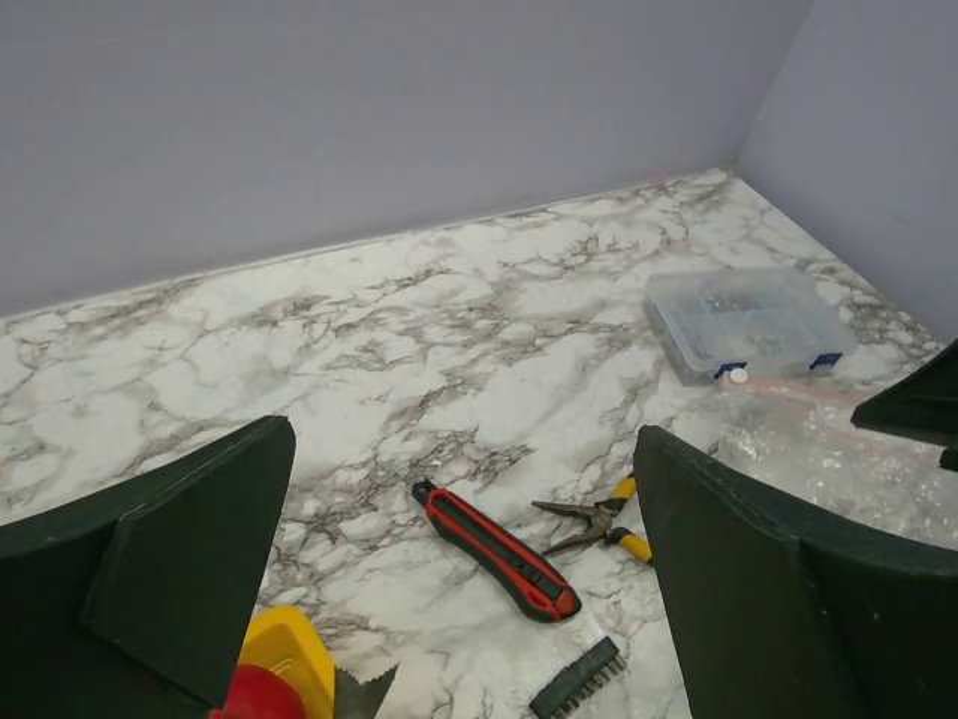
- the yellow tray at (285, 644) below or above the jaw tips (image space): Below
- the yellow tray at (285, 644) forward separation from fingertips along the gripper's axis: 1.9 centimetres
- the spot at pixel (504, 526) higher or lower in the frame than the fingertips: Lower
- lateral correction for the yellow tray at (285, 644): Left
